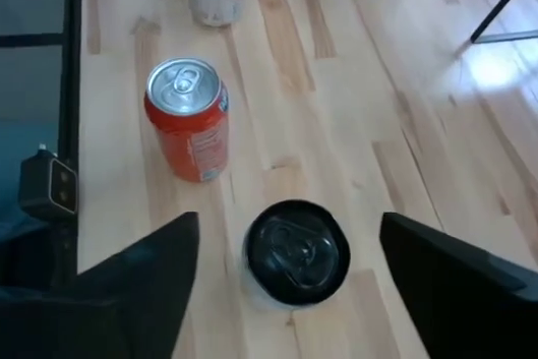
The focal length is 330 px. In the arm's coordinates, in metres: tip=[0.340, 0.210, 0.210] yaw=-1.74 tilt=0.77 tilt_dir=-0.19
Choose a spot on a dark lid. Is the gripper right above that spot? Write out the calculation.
Dark lid: pixel (297, 253)
Going straight down, the gripper lands at: (286, 259)
Offset right in the picture ≈ 0.006 m
Offset up in the picture ≈ 0.003 m
Picture right, in the arm's axes = (cos(yaw), sin(yaw)) = (cos(-1.74), sin(-1.74)) = (-0.168, -0.986)
Picture up, in the arm's axes = (-sin(yaw), cos(yaw)) = (0.986, -0.168)
Move = offset right × picture right + offset up × picture up = 0.006 × (-0.168, -0.986) + 0.003 × (0.986, -0.168) = (0.002, -0.006) m
New position = tip + move = (0.340, 0.210) + (0.002, -0.006) = (0.342, 0.204) m
Length of the move = √(0.002² + (-0.006)²) = 0.006 m
Lined up (within 0.02 m)? 0.006 < 0.02, so yes
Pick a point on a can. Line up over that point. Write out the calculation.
Can: pixel (186, 99)
Going straight down, the gripper lands at: (286, 259)
Offset right in the picture ≈ -0.068 m
Offset up in the picture ≈ 0.119 m
Picture right, in the arm's axes = (cos(yaw), sin(yaw)) = (cos(-1.74), sin(-1.74)) = (-0.168, -0.986)
Picture up, in the arm's axes = (-sin(yaw), cos(yaw)) = (0.986, -0.168)
Move = offset right × picture right + offset up × picture up = -0.068 × (-0.168, -0.986) + 0.119 × (0.986, -0.168) = (0.129, 0.047) m
New position = tip + move = (0.340, 0.210) + (0.129, 0.047) = (0.469, 0.257) m
Length of the move = √(0.129² + 0.047²) = 0.137 m
Lined up already (within 0.02 m)? 0.137 ≥ 0.02, so no
